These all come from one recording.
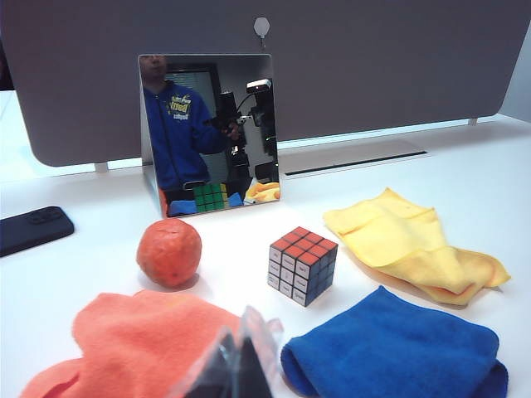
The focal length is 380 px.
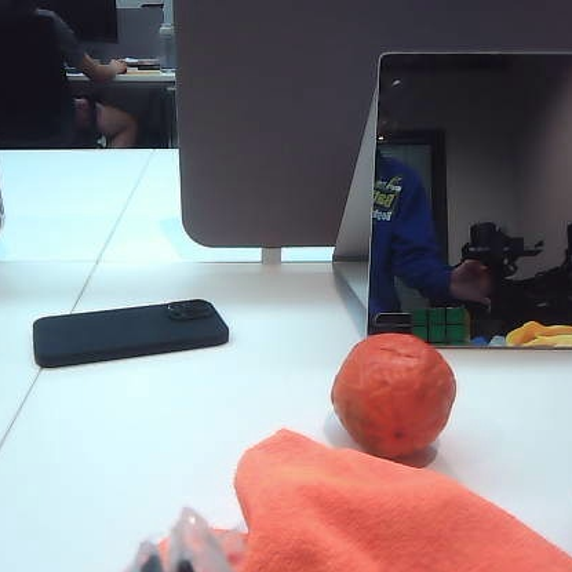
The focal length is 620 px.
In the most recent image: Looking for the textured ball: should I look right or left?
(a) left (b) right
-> (b) right
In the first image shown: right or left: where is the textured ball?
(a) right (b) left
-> (b) left
